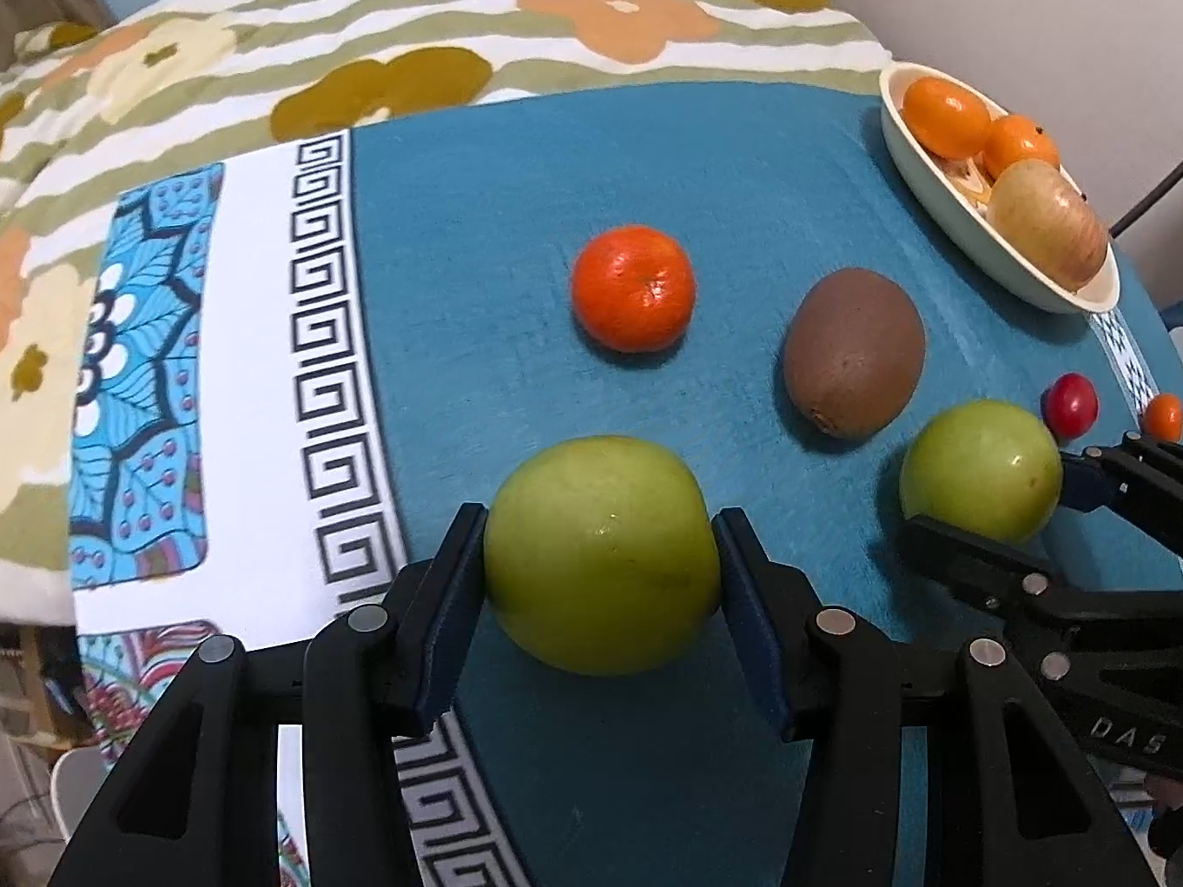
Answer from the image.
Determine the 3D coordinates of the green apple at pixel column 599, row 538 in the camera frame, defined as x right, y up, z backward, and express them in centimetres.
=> (-0.1, -2.7, -9.0)
